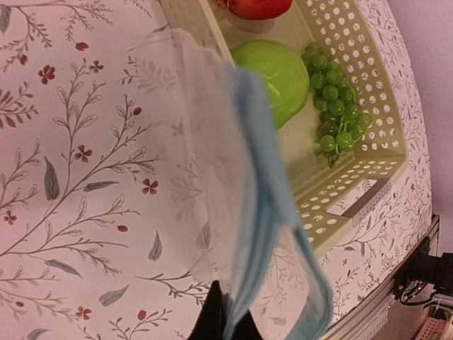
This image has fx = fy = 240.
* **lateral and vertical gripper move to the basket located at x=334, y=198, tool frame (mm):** 109 right, then 38 down
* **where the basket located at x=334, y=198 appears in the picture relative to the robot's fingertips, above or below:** above
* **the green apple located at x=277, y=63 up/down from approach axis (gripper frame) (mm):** 85 up
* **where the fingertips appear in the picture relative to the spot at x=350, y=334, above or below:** above
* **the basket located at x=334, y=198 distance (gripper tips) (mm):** 171
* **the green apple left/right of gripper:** right
